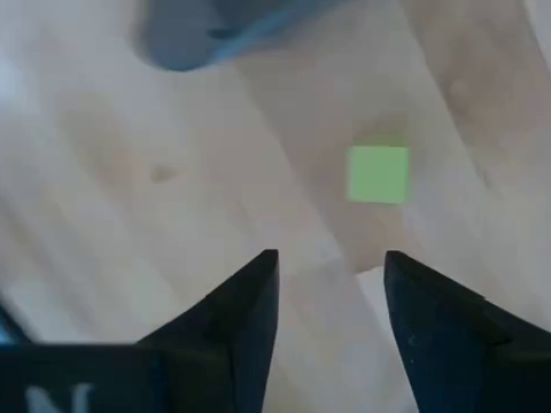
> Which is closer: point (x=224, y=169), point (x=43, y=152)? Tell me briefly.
Should be point (x=224, y=169).
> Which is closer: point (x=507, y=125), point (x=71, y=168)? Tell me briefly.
Should be point (x=507, y=125).
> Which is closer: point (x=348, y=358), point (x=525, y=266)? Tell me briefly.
Should be point (x=525, y=266).
